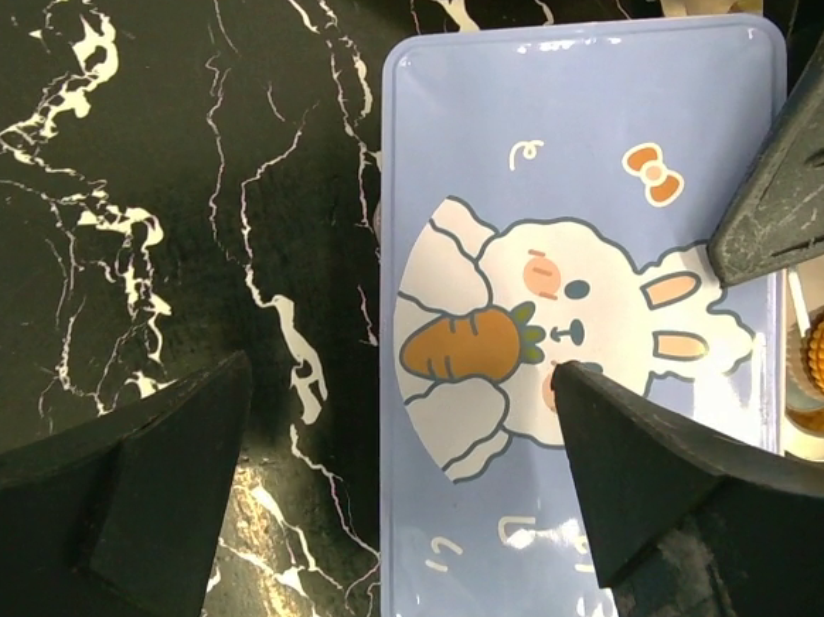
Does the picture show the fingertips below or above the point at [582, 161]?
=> below
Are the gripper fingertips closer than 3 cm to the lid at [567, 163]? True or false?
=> false
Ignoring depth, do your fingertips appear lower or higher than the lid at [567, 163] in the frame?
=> lower
